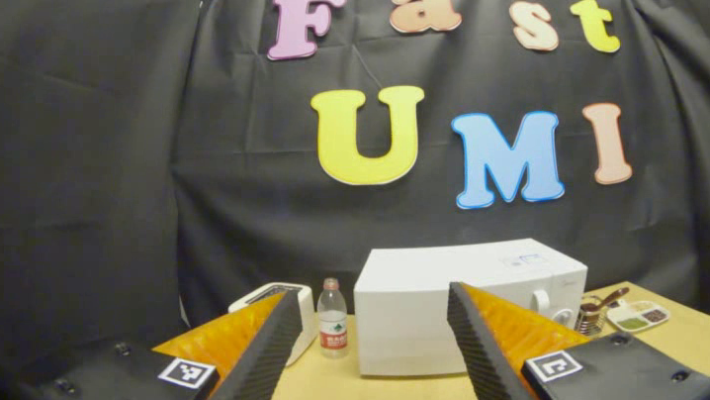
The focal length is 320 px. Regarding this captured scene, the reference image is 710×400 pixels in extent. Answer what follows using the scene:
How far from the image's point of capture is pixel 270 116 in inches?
38.76

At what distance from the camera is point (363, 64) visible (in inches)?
38.57

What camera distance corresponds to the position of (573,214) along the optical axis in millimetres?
864

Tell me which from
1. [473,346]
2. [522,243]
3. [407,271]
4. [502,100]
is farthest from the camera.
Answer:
[502,100]

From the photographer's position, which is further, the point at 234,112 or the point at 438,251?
the point at 234,112

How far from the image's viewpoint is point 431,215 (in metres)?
0.93

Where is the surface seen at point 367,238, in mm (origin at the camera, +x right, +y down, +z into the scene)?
(36, 132, 950)

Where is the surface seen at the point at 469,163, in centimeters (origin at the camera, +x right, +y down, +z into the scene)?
(34.8, -11.7, 91.3)

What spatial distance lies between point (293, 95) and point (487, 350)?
1.03 m

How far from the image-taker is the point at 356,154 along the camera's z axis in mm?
948

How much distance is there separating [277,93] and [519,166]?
2.773 ft

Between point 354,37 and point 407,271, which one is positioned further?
point 354,37

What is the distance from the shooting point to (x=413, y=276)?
59.9 cm

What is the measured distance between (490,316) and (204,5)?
1560 mm

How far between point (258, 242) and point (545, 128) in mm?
1021

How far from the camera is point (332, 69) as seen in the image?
3.229ft

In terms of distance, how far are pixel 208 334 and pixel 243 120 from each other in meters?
1.01

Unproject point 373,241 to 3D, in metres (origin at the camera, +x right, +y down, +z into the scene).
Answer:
(0.054, 0.142, 0.948)

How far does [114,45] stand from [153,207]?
60.5cm

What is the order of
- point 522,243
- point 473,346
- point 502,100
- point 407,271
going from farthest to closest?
point 502,100
point 522,243
point 407,271
point 473,346

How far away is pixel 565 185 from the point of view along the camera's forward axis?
871 millimetres

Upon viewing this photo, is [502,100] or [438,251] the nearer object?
[438,251]

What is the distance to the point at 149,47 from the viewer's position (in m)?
0.80
